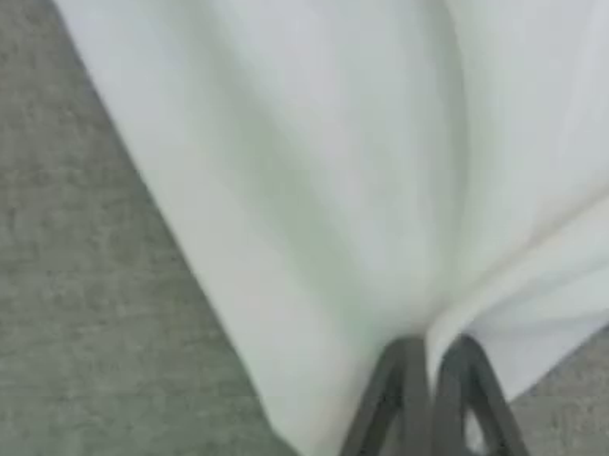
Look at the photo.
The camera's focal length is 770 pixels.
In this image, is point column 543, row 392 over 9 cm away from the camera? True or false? True
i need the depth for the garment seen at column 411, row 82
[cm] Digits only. 11.3
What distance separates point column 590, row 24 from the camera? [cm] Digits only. 11.3
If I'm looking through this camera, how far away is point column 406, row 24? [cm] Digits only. 11.4
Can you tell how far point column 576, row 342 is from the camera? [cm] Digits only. 11.4
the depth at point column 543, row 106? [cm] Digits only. 11.1
